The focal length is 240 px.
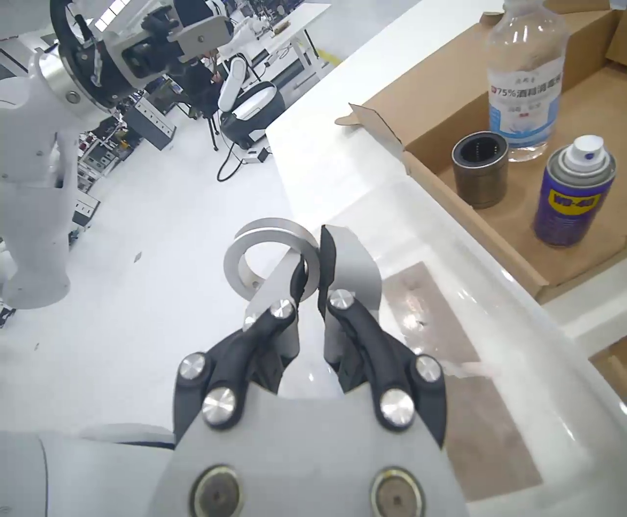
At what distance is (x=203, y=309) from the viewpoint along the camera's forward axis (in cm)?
163.6

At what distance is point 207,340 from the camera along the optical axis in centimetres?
146.8

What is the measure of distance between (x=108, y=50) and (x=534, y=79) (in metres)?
0.37

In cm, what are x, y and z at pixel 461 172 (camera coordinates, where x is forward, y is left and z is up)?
(23.9, -15.5, 8.1)

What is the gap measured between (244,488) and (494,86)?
33.7 centimetres

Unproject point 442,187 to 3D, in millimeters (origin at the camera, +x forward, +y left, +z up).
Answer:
(236, -132, 64)

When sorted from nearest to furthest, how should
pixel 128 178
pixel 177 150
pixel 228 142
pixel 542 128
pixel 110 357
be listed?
1. pixel 542 128
2. pixel 110 357
3. pixel 228 142
4. pixel 177 150
5. pixel 128 178

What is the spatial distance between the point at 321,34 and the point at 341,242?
182.78 inches

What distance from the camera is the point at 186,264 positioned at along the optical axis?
6.739 feet

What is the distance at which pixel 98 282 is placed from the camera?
294.0cm

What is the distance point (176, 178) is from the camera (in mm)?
3255

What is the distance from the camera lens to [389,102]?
42.9 centimetres

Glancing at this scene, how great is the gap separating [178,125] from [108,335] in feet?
13.76

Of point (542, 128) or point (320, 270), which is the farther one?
point (542, 128)

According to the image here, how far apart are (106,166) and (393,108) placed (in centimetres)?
643.0

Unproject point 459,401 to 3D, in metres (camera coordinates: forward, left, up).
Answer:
(0.206, -0.133, -0.138)

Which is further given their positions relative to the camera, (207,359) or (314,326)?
(314,326)

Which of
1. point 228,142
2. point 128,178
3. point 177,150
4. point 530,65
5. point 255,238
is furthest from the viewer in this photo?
point 128,178

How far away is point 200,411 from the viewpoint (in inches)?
2.38

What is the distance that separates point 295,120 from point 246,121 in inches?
78.63

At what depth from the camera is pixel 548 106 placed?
20.6cm

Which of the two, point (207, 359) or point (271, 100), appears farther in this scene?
point (271, 100)

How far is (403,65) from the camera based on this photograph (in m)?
0.48
